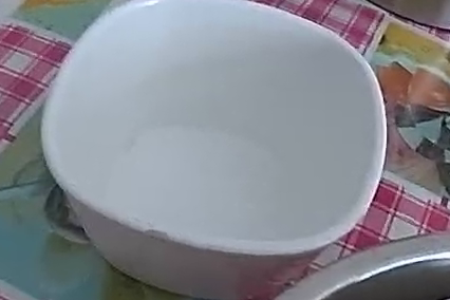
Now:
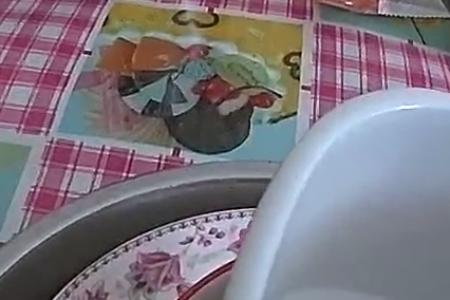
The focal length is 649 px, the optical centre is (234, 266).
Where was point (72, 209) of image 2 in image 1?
[389, 252]
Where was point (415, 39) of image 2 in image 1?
out of view
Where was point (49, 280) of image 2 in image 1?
out of view
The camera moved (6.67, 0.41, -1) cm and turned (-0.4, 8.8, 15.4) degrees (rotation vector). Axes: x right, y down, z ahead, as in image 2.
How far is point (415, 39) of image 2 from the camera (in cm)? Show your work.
Same point in image 1: out of view, so can't triangulate
Depth ≈ 37.5 cm
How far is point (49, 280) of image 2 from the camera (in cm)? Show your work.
Same point in image 1: out of view, so can't triangulate
Depth ≈ 19.3 cm
